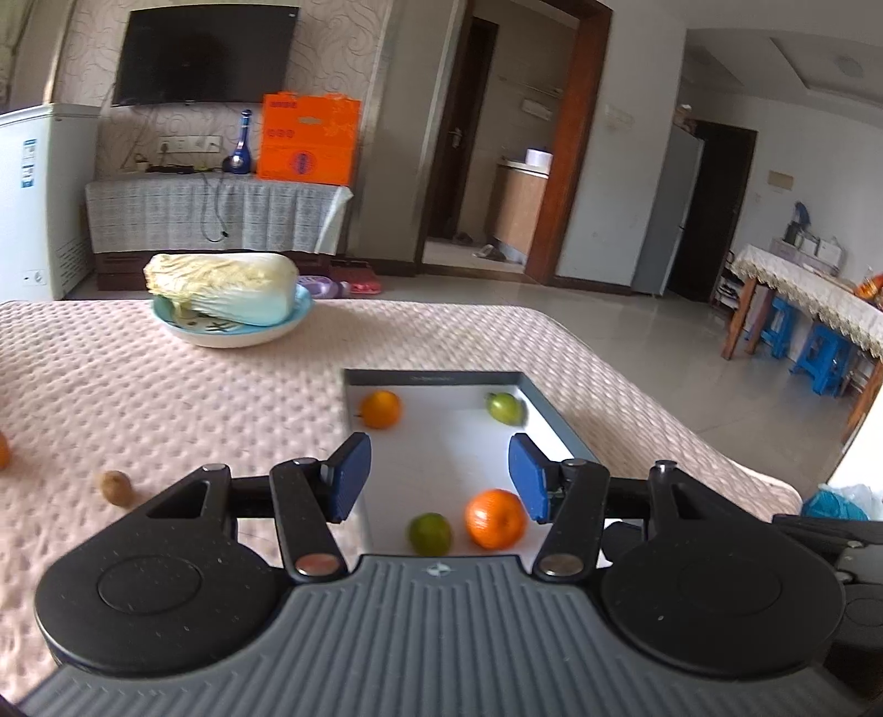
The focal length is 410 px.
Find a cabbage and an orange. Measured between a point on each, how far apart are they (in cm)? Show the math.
Cabbage: pixel (249, 287), depth ≈ 41.3 cm
Orange: pixel (381, 409), depth ≈ 32.6 cm
Difference in the image plane ≈ 19.7 cm
Depth difference = 41.3 - 32.6 = 8.7 cm
Distance = √(difference in the image plane² + depth difference²) = √(19.7² + 8.7²) = 21.5 cm
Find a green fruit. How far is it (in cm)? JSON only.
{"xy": [430, 536], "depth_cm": 22.1}
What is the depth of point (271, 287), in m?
0.423
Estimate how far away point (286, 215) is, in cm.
159.5
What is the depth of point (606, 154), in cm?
243.4
